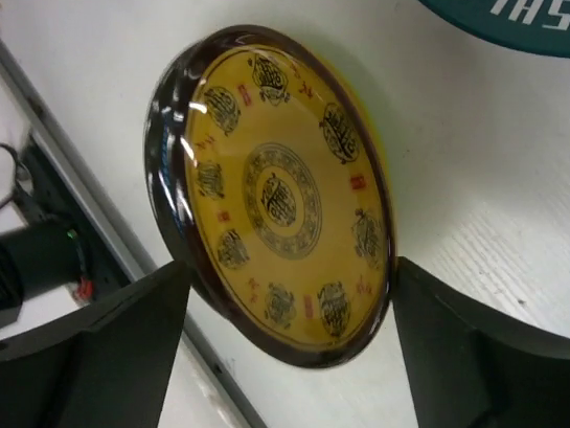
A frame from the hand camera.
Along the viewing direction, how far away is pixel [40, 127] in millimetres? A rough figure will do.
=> 371 mm
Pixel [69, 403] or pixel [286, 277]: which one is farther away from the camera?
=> pixel [286, 277]
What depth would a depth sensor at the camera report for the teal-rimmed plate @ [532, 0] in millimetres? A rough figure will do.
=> 129 mm
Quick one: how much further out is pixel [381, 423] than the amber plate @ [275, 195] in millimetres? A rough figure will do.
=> 99 mm
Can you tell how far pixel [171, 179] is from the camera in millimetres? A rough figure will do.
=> 124 mm
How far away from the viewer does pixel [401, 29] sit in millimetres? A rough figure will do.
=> 167 mm
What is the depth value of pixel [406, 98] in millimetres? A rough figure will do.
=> 174 mm
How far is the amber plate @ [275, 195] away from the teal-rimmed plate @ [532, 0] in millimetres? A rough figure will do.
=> 105 mm
